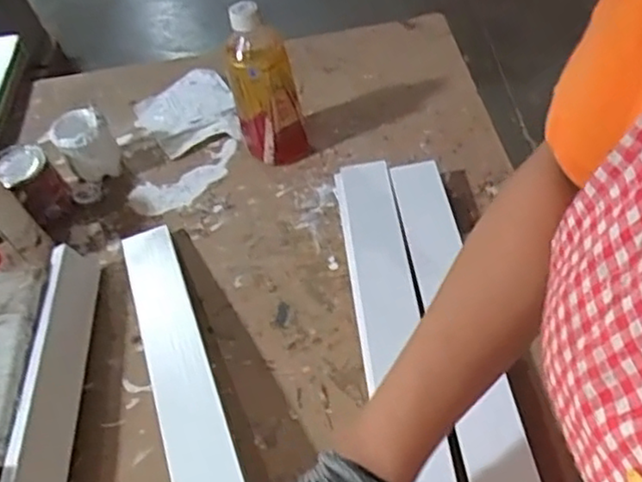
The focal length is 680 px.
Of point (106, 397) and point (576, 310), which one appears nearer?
point (576, 310)

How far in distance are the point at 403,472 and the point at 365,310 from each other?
27.6cm

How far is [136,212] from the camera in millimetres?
789

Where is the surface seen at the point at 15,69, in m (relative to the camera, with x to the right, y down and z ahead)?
(-0.457, -0.257, 1.055)

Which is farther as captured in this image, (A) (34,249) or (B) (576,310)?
(A) (34,249)

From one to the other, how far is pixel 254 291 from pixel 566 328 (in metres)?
0.458

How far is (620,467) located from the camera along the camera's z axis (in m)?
0.218

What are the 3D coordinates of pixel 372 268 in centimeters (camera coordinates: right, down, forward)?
(5.2, 2.8, 67.4)

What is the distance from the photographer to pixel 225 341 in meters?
0.651

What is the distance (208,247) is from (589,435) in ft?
1.788

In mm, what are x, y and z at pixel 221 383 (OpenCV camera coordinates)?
(-90, 129, 617)

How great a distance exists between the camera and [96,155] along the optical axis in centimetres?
79.0

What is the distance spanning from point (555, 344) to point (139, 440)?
43.3 cm

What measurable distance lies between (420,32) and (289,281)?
0.449 meters

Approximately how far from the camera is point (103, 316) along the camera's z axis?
0.692 meters

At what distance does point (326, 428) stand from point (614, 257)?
0.382 m

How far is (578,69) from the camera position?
14.93 inches

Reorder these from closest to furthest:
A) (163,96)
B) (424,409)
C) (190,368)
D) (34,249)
(424,409) → (190,368) → (34,249) → (163,96)

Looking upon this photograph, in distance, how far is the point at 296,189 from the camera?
77.5cm

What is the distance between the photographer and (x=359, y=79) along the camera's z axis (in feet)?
2.921

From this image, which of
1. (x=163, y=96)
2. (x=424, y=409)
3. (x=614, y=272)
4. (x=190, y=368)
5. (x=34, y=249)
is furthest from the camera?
(x=163, y=96)

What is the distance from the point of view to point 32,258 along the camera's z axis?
2.362ft

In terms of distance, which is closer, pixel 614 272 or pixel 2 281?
pixel 614 272
